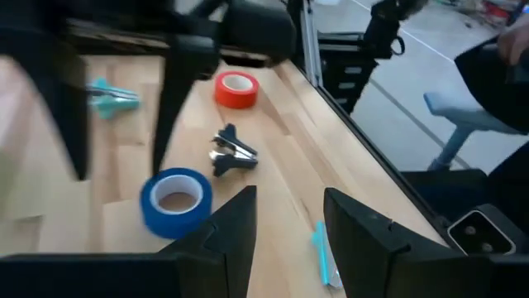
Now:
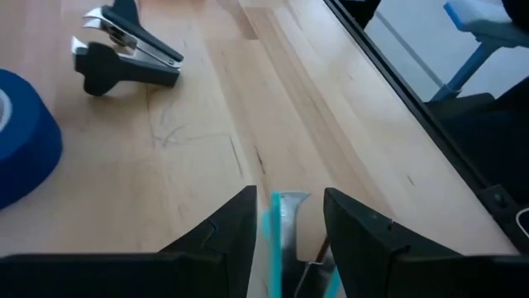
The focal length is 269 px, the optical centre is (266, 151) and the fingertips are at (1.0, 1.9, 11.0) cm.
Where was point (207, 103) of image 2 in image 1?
[273, 177]
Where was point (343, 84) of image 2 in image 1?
[345, 160]
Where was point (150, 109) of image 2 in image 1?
[245, 181]
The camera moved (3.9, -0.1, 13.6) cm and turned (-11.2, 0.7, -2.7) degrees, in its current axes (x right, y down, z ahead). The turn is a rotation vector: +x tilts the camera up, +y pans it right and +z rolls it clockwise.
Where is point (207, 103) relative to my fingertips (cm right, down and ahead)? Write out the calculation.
Same point in image 1: (273, 177)
Lens distortion: small
Corrected for the turn = (273, 177) rotated by (11.2, -0.7, 2.7) degrees = (270, 124)
Disparity in x = 270 − 207 = 63 px
Pixels from centre = 270 − 266 = 4 px
Depth = (focal length × move right − pixels from centre × move ahead) ÷ disparity = (269 × 3.9 − 4 × 13.6) ÷ 63 = (1049.1 − 54.4) ÷ 63 = 994.7 ÷ 63 = 15.8 cm
Right of the camera = (x − centre x) × depth ÷ focal length = (207 − 266) × 15.8 ÷ 269 = -3.5 cm
Down from the camera = (y − centre y) × depth ÷ focal length = (103 − 151) × 15.8 ÷ 269 = -2.8 cm
Offset = (right, down, depth) − fingertips = (-3.5, -2.8, 15.8) − (1.0, 1.9, 11.0) = (-4.5, -4.7, 4.8) cm
Is that point where the fingertips would close? no
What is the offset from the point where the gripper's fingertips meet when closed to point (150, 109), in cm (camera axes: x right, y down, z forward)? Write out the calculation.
Same point in image 1: (245, 181)
Lens distortion: small
Corrected for the turn = (245, 181) rotated by (11.2, -0.7, 2.7) degrees = (242, 127)
Disparity in x = 242 − 150 = 92 px
Pixels from centre = 242 − 266 = -24 px
Depth = (focal length × move right − pixels from centre × move ahead) ÷ disparity = (269 × 3.9 − (-24) × 13.6) ÷ 92 = (1049.1 − (-326.4)) ÷ 92 = 1375.5 ÷ 92 = 15.0 cm
Right of the camera = (x − centre x) × depth ÷ focal length = (150 − 266) × 15.0 ÷ 269 = -6.5 cm
Down from the camera = (y − centre y) × depth ÷ focal length = (109 − 151) × 15.0 ÷ 269 = -2.3 cm
Offset = (right, down, depth) − fingertips = (-6.5, -2.3, 15.0) − (1.0, 1.9, 11.0) = (-7.5, -4.2, 4.0) cm
Is that point where the fingertips would close? no
